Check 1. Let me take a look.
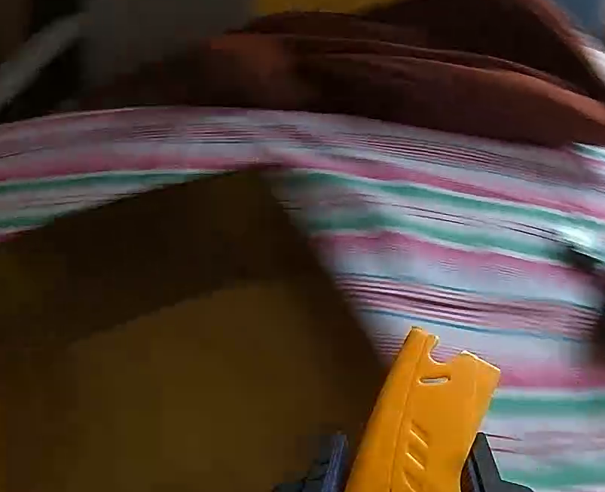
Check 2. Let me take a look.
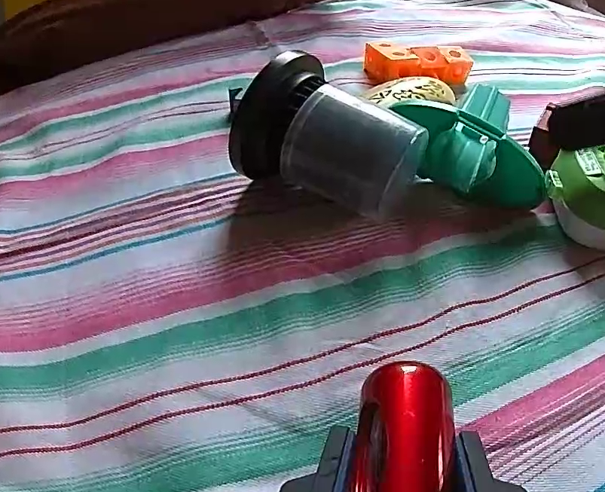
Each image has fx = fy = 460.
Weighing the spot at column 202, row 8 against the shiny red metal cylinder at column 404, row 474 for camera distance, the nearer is the shiny red metal cylinder at column 404, row 474.
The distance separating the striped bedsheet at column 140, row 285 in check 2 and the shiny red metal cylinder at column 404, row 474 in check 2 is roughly five inches.
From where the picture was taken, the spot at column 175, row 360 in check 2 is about six inches away.
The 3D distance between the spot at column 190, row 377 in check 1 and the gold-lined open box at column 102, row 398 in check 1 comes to two inches.
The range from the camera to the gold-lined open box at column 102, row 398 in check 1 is nine inches.
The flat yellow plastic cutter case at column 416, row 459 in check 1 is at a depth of four inches.
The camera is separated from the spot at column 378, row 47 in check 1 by eighteen inches.
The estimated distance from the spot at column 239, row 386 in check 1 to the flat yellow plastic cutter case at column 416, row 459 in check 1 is six inches.
